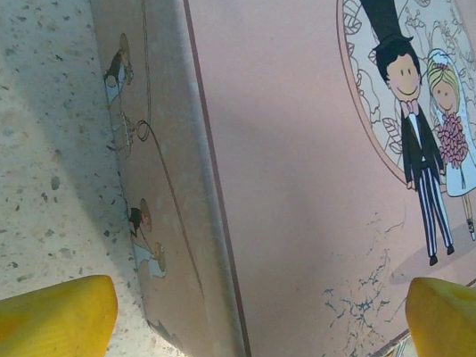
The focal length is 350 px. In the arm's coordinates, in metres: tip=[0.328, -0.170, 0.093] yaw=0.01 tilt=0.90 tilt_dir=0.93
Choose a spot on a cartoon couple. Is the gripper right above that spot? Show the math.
Cartoon couple: pixel (455, 159)
Spot straight below the gripper: (259, 295)
Offset right in the picture ≈ 0.110 m
Offset up in the picture ≈ 0.052 m
Picture right, in the arm's axes = (cos(yaw), sin(yaw)) = (cos(0.01), sin(0.01)) = (1.000, 0.010)
Picture up, in the arm's axes = (-sin(yaw), cos(yaw)) = (-0.010, 1.000)
Move = offset right · picture right + offset up · picture up = 0.110 · (1.000, 0.010) + 0.052 · (-0.010, 1.000) = (0.109, 0.053) m
New position = tip + move = (0.328, -0.170) + (0.109, 0.053) = (0.437, -0.117) m
Distance to move = √(0.109² + 0.053²) = 0.121 m
Lined up (within 0.02 m)? 0.121 ≥ 0.02, so no
